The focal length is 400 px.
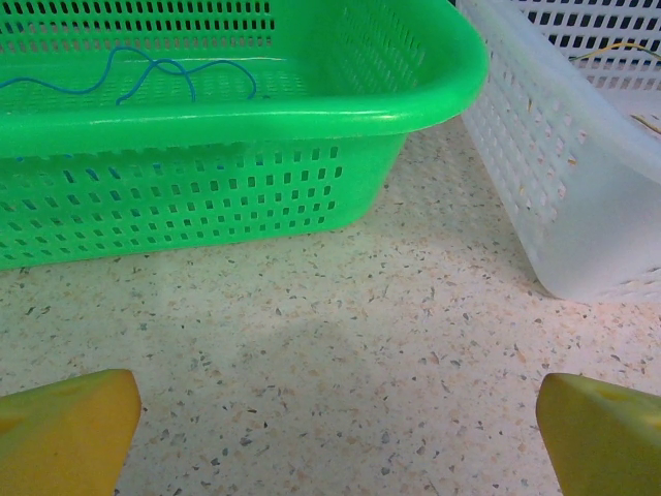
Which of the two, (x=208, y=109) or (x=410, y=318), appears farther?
(x=410, y=318)

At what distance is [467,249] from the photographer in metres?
0.22

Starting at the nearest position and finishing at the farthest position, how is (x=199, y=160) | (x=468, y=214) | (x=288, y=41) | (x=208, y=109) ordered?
(x=208, y=109)
(x=199, y=160)
(x=468, y=214)
(x=288, y=41)

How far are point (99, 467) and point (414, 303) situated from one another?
0.15 metres

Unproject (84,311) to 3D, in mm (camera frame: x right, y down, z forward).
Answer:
(-112, 29, 181)

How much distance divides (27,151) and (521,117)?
0.19 meters

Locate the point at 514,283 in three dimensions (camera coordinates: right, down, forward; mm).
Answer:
(96, 19, 209)

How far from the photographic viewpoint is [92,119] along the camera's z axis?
0.11 m

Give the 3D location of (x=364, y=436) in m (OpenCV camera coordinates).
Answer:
(0.013, 0.073, 0.155)

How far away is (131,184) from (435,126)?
22.5 centimetres

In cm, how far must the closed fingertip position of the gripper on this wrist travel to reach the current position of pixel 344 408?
7.5

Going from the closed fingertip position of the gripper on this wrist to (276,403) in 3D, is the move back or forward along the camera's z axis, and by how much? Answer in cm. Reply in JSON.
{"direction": "forward", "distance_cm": 6.8}

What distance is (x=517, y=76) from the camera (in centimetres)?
18.0

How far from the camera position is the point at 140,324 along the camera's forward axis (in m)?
0.18

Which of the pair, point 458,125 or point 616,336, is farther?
point 458,125

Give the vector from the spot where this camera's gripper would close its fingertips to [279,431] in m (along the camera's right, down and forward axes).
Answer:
(-0.021, 0.037, 0.061)

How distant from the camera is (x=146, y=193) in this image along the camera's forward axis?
152 millimetres

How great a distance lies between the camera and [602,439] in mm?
73

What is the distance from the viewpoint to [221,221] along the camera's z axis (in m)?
0.18

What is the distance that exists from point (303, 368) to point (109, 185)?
104 millimetres

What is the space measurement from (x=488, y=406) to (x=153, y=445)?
13.2cm

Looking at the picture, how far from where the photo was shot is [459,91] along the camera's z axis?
0.465 feet

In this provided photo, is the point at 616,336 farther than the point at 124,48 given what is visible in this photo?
No

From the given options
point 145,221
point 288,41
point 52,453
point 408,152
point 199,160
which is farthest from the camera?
point 288,41

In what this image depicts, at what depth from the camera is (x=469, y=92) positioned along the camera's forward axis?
0.14 meters

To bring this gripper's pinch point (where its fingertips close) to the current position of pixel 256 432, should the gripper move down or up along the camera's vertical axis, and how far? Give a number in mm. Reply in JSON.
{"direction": "down", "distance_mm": 37}

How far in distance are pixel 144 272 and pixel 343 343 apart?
0.10 m
